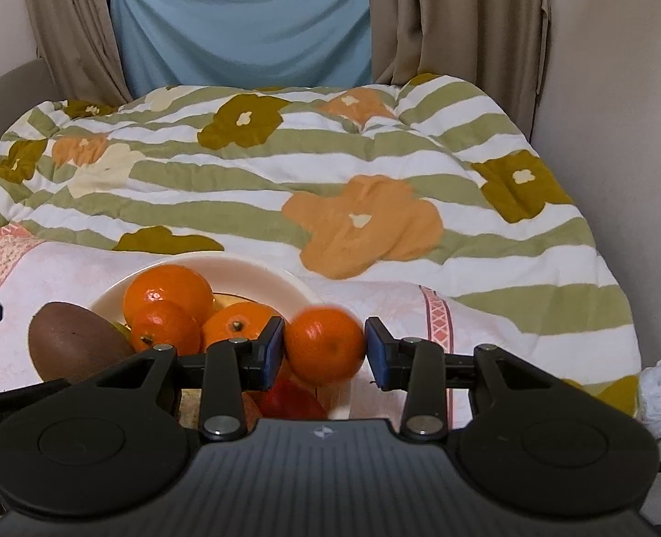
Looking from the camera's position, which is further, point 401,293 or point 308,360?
point 401,293

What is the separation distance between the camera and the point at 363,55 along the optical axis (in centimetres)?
116.1

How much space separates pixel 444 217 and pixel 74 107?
4.858 ft

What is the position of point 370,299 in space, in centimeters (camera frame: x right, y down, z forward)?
(3.0, 2.3, 25.4)

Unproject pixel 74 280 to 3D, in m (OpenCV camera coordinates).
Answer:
(-0.249, 0.016, 0.269)

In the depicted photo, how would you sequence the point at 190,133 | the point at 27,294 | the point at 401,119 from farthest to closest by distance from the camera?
the point at 401,119 → the point at 190,133 → the point at 27,294

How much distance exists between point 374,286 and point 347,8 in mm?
1236

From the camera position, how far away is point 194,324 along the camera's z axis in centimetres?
17.0

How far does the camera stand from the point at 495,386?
0.070 meters

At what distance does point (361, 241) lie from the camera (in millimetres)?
551

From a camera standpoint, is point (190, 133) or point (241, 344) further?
point (190, 133)

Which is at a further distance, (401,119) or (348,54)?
(348,54)

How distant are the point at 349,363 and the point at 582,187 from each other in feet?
3.370

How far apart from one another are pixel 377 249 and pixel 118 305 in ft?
1.316

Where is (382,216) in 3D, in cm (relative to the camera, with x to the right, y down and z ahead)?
(8.9, -8.8, 58.0)

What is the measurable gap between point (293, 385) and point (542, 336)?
0.384 m

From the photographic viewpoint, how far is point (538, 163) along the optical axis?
65.8 centimetres

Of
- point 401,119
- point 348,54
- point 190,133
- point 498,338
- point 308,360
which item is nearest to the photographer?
point 308,360

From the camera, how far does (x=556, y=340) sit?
381mm

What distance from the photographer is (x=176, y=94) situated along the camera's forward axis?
1.006 m

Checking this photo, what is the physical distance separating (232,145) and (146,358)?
0.778 m

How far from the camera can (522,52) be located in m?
0.885

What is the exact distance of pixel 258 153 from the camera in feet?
2.384
